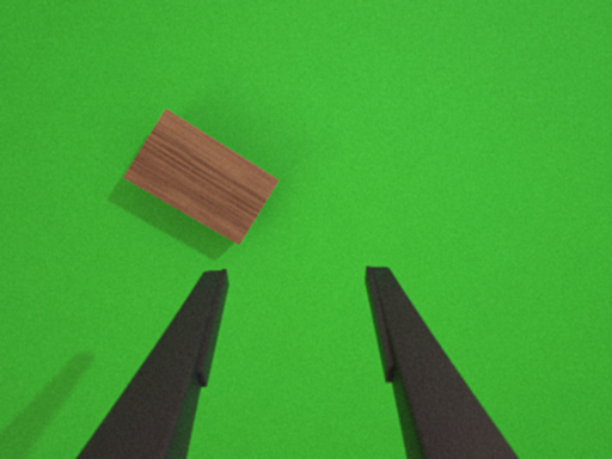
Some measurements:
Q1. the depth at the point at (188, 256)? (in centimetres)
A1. 21cm from the camera.

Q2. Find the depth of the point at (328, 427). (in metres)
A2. About 0.24m.

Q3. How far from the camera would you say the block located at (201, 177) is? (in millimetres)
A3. Approximately 189mm.

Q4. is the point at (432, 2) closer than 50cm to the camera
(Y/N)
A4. Y

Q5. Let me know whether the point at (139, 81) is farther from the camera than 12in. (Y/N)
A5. N

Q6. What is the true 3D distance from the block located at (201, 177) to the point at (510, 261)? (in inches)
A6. Roughly 8in in a straight line.

